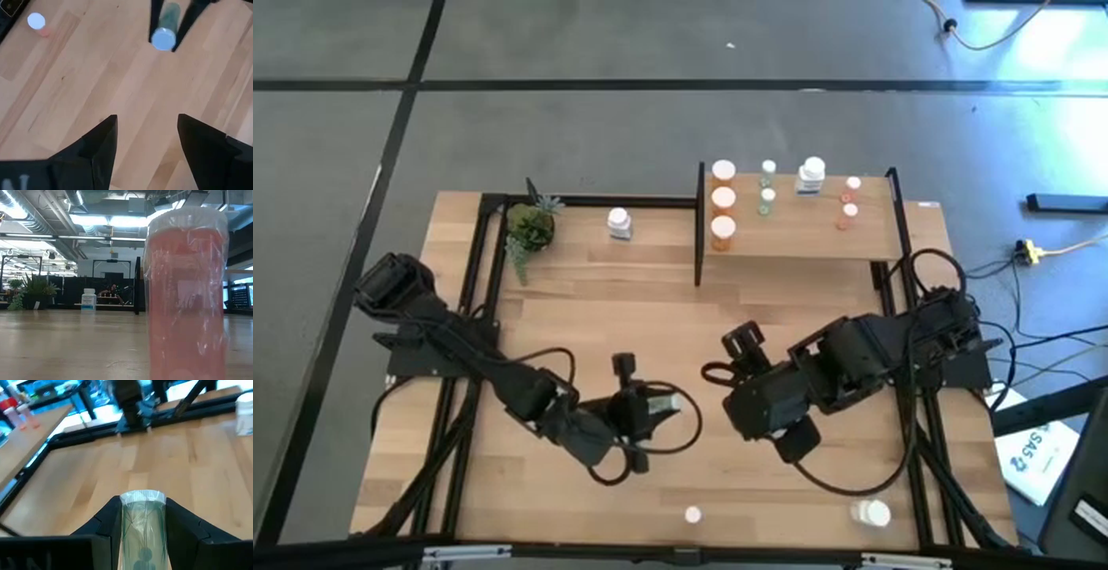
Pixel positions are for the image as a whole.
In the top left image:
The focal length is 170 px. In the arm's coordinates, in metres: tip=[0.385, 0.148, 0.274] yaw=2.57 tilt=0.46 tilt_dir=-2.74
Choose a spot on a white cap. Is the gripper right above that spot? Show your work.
White cap: at (163, 39)
Where the gripper would land: (104, 104)
Gap right in the picture ~ 0.043 m
Gap up in the picture ~ 0.083 m
Picture right, in the arm's axes = (cos(yaw), sin(yaw)) = (cos(2.57), sin(2.57)) = (-0.841, 0.541)
Picture up, in the arm's axes = (-sin(yaw), cos(yaw)) = (-0.541, -0.841)
Move = gap right * picture right + gap up * picture up = 0.043 * (-0.841, 0.541) + 0.083 * (-0.541, -0.841) = (-0.081, -0.047) m
New position = tip + move = (0.385, 0.148) + (-0.081, -0.047) = (0.304, 0.101) m
Distance to move = sqrt((-0.081)**2 + (-0.047)**2) = 0.094 m
Lined up (within 0.02 m)? 0.094 >= 0.02, so no
